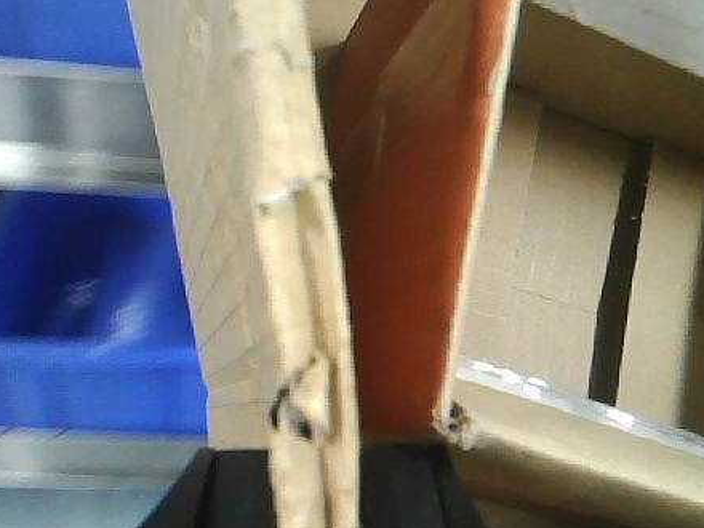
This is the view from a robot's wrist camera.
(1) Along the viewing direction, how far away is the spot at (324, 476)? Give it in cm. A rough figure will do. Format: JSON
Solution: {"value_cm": 8}
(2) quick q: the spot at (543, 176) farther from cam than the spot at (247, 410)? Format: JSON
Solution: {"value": true}
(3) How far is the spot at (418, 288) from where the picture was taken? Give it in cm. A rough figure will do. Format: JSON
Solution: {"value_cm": 12}
